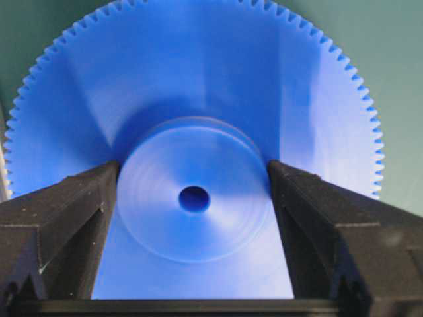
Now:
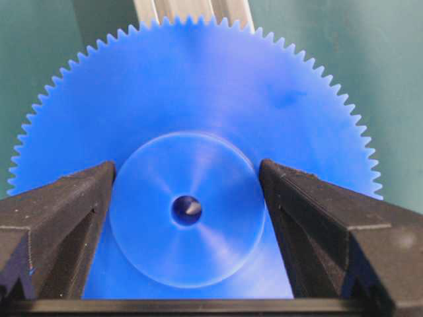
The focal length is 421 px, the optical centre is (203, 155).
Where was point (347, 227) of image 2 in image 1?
on the gripper
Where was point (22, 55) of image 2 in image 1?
out of view
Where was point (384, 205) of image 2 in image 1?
on the gripper
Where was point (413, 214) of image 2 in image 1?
on the gripper
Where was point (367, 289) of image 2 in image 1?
on the gripper
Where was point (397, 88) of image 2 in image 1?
out of view
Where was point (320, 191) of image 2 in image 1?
on the gripper
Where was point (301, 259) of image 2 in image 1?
on the gripper
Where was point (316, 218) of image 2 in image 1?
on the gripper
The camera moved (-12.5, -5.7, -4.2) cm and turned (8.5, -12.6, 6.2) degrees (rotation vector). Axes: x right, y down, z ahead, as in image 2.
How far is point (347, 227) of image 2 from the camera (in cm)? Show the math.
Same point in image 1: it moves with the camera, so can't triangulate
Estimated depth ~ 9.3 cm
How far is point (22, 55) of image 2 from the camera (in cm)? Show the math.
Same point in image 1: out of view, so can't triangulate
Estimated depth ~ 26.6 cm
